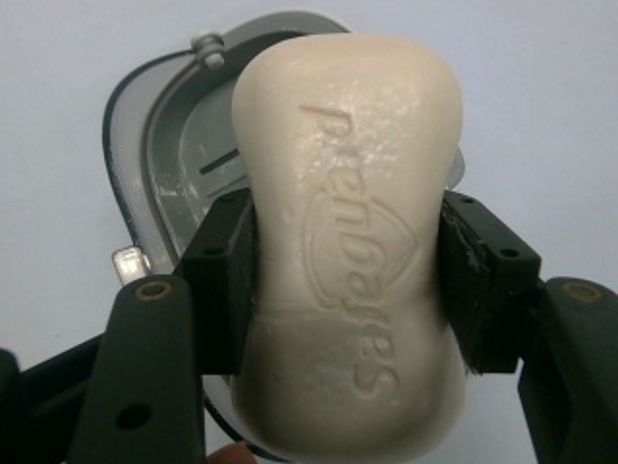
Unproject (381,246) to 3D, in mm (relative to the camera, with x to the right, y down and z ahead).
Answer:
(12, 3, 72)

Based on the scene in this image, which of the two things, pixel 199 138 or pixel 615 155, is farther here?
pixel 615 155

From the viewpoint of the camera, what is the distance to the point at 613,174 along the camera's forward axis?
0.165 meters

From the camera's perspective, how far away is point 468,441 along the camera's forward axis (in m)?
0.157

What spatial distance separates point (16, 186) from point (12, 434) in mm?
142

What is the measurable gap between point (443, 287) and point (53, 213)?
0.152 meters

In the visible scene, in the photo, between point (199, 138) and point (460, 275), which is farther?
point (199, 138)

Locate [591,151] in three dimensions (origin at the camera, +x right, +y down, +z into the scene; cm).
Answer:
(11.4, -3.2, 16.6)

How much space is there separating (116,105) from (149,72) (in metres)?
0.017

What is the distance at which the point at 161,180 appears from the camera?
0.452 feet

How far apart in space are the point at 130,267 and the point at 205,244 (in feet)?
0.119

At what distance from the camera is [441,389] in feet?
0.254

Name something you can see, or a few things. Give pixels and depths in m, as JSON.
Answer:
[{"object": "grey soap dish", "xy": [167, 165], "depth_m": 0.140}]

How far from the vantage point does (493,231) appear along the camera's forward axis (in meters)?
0.077

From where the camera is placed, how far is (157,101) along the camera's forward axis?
131mm

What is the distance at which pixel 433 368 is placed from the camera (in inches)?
3.00

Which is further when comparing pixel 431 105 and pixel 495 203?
pixel 495 203

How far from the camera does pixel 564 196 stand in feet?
0.540
